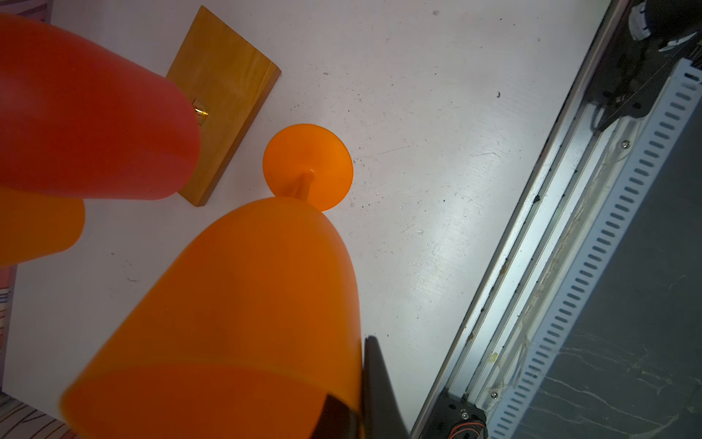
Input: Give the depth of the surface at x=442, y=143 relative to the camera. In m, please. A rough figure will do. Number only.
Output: 0.32
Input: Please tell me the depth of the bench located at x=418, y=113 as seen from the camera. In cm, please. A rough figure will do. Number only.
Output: 32
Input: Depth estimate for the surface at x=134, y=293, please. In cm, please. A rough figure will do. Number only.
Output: 40
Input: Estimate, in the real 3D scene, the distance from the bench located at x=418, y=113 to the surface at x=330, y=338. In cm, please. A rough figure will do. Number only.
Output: 31
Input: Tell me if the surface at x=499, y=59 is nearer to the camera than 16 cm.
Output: No
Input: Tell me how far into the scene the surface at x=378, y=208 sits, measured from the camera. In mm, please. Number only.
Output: 340
